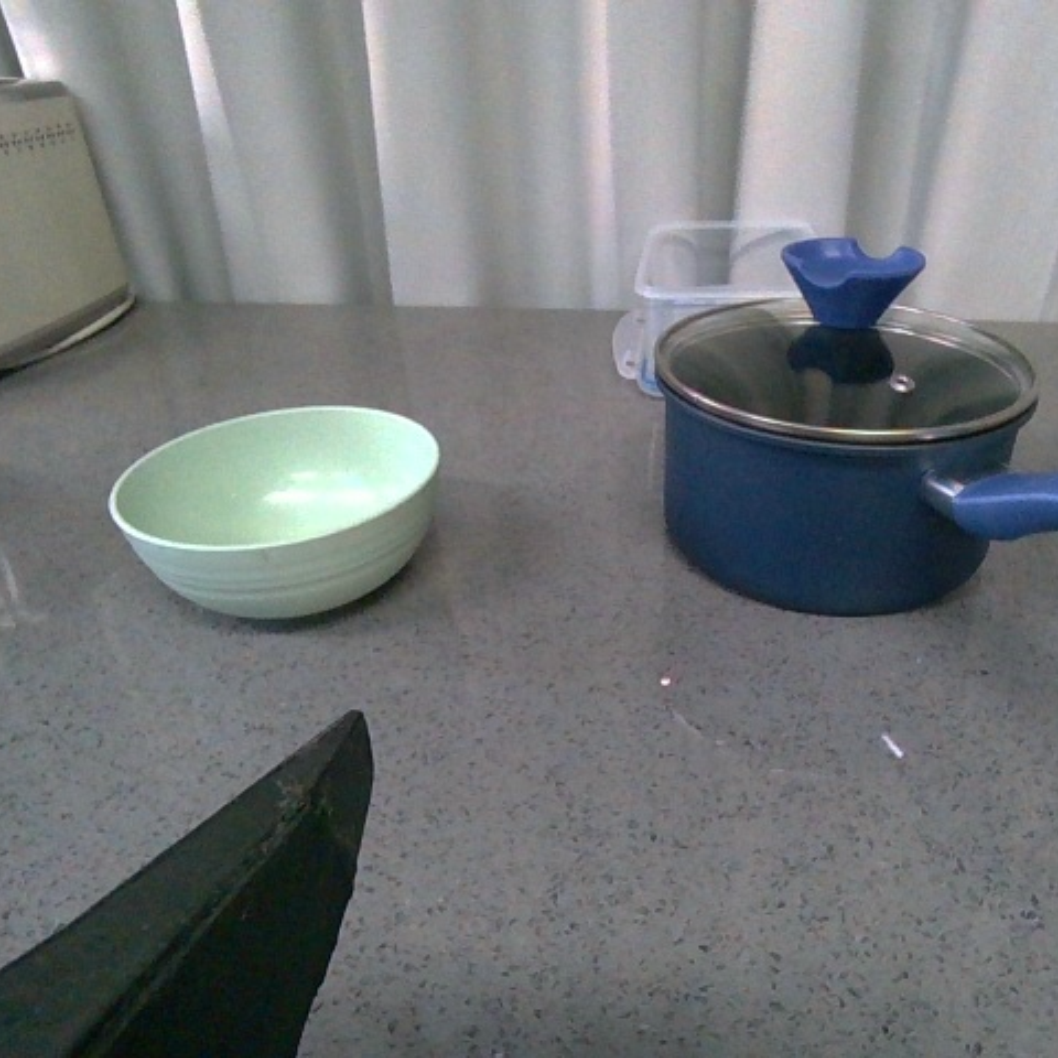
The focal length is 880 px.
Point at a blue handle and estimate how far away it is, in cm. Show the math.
Position in the image: (847, 285)
Opposite edges: (796, 284), (909, 284)
Apparent span = 909 - 796 = 113 px
Actual span ≈ 4.7 cm
Distance = focal length · actual span / apparent span = 880 · 4.7 / 113 = 36.6 cm
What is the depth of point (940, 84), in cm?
67.9
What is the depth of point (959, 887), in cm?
26.4
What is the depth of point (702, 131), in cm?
70.3
